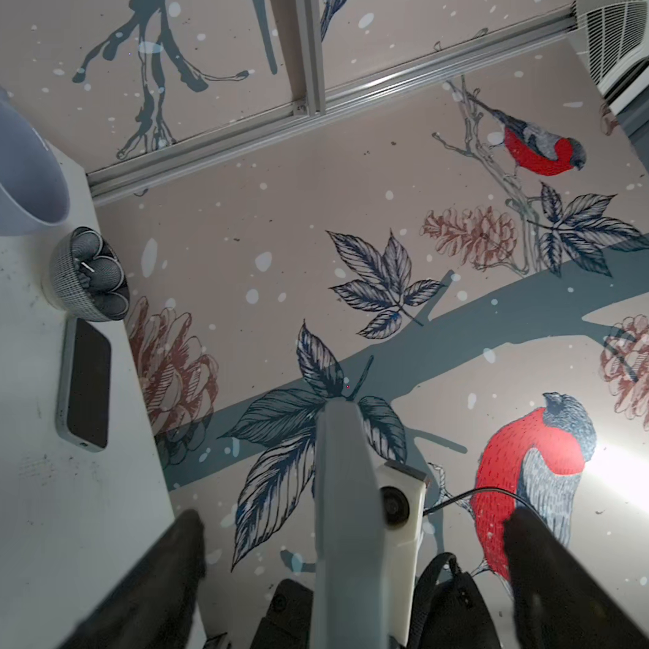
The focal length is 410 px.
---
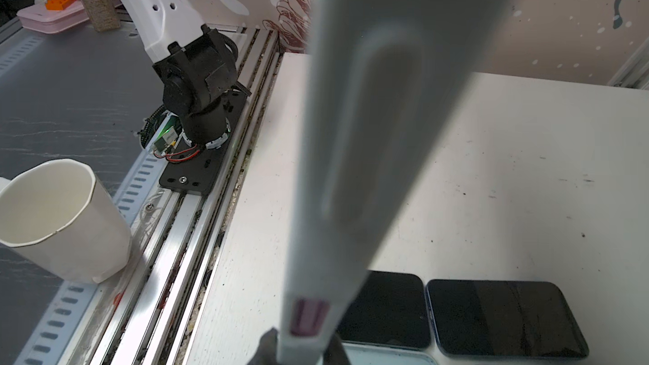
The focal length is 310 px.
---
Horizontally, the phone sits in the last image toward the right.
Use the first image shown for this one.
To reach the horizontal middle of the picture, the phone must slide right.
